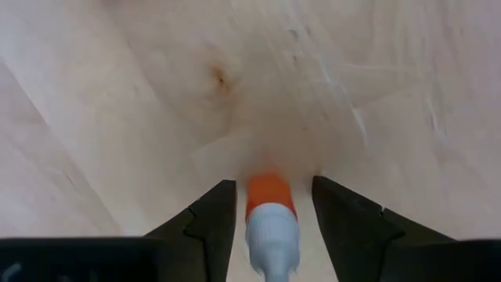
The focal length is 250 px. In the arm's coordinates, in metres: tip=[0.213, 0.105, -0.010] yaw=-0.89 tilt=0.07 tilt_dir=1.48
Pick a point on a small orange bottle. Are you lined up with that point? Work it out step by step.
Small orange bottle: pixel (268, 205)
Spot straight below the gripper: (278, 185)
Error right in the image ≈ -0.004 m
Error up in the image ≈ 0.003 m
Image right, in the arm's axes = (cos(yaw), sin(yaw)) = (cos(-0.89), sin(-0.89)) = (0.629, -0.777)
Image up, in the arm's axes = (-sin(yaw), cos(yaw)) = (0.777, 0.629)
Move = error right · image right + error up · image up = -0.004 · (0.629, -0.777) + 0.003 · (0.777, 0.629) = (0.000, 0.005) m
Goal = tip + move = (0.213, 0.105) + (0.000, 0.005) = (0.213, 0.110) m
Length of the move = √(0.000² + 0.005²) = 0.005 m
Lined up (within 0.02 m)? 0.005 < 0.02, so yes
